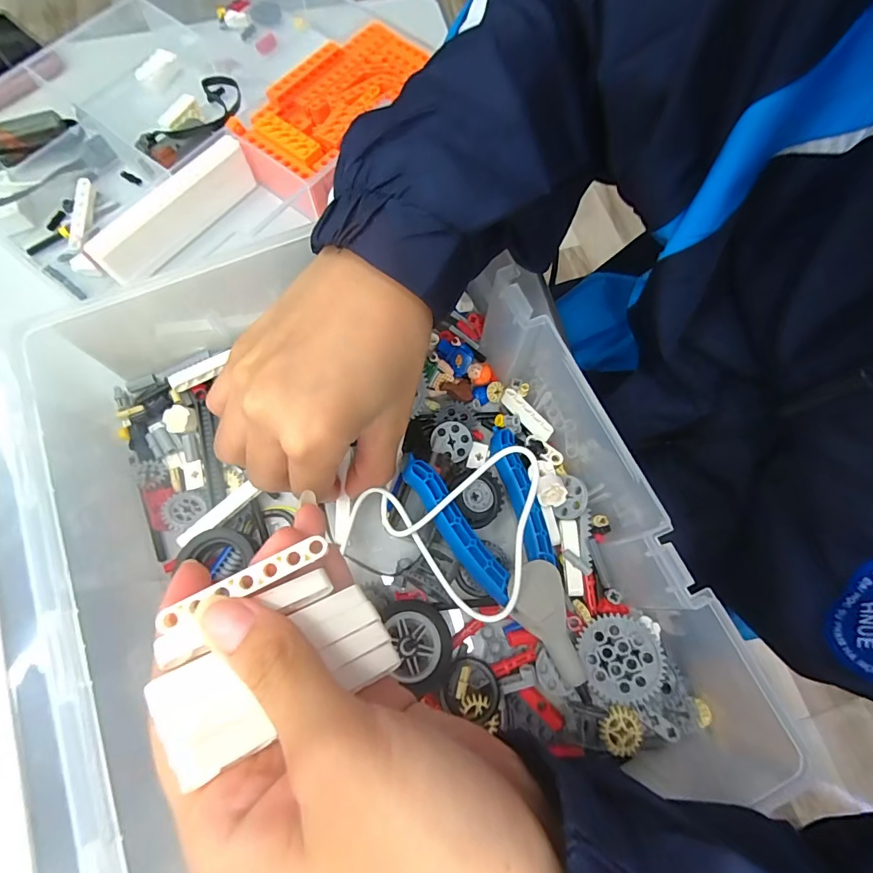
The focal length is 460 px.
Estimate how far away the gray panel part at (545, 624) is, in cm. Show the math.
Opposite edges: (537, 559), (571, 688)
Actual span: about 6.4 cm
Apparent span = sqrt((571 - 537)^2 + (688 - 559)^2) = 133 px
Depth = focal length * actual span / apparent span = 460 * 6.4 / 133 = 22.1 cm
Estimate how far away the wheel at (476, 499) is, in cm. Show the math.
Opposite edges: (483, 474), (483, 528)
Actual span: about 3.0 cm
Apparent span = 528 - 474 = 54 px
Depth = focal length * actual span / apparent span = 460 * 3.0 / 54 = 25.6 cm
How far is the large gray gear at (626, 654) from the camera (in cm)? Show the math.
Opposite edges: (625, 614), (625, 704)
Actual span: about 4.4 cm
Apparent span = 704 - 614 = 90 px
Depth = focal length * actual span / apparent span = 460 * 4.4 / 90 = 22.5 cm
